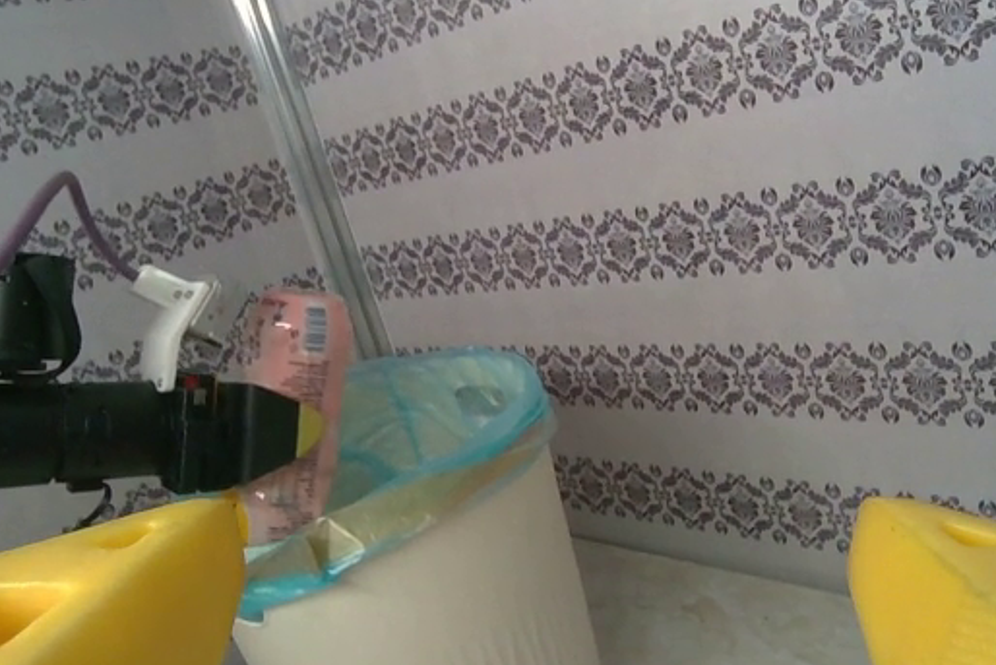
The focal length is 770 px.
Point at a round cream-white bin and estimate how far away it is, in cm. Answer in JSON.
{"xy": [471, 617], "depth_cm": 45.8}
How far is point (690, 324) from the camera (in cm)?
69.0
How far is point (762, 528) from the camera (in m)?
0.716
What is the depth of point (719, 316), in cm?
67.0
